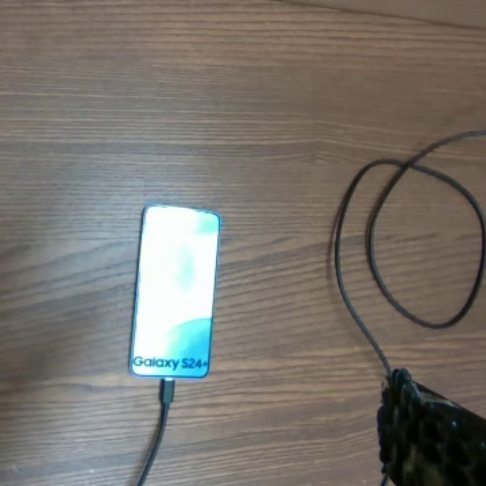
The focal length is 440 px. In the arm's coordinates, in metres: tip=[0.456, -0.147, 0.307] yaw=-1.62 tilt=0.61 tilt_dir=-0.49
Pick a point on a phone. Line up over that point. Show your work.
Phone: at (180, 245)
Where the gripper would land: (75, 310)
Offset right in the image ≈ 0.094 m
Offset up in the image ≈ 0.063 m
Image right, in the arm's axes = (cos(yaw), sin(yaw)) = (cos(-1.62), sin(-1.62)) = (-0.049, -0.999)
Image up, in the arm's axes = (-sin(yaw), cos(yaw)) = (0.999, -0.049)
Move = offset right × image right + offset up × image up = 0.094 × (-0.049, -0.999) + 0.063 × (0.999, -0.049) = (0.058, -0.097) m
Target = tip + move = (0.456, -0.147) + (0.058, -0.097) = (0.514, -0.244) m
Distance to move = √(0.058² + (-0.097)²) = 0.113 m
Already lined up (within 0.02 m)? 0.113 ≥ 0.02, so no
